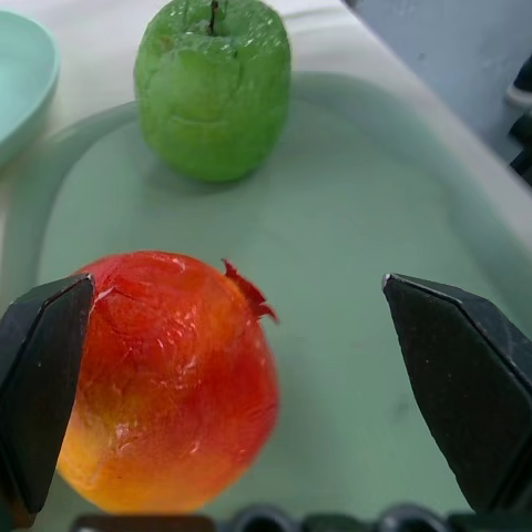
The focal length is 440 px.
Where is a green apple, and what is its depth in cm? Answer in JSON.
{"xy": [214, 83], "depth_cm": 15.3}
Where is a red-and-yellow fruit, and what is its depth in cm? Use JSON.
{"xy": [169, 378], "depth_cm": 10.0}
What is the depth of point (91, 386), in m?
0.101
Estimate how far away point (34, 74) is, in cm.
25.6
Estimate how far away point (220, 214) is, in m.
0.191
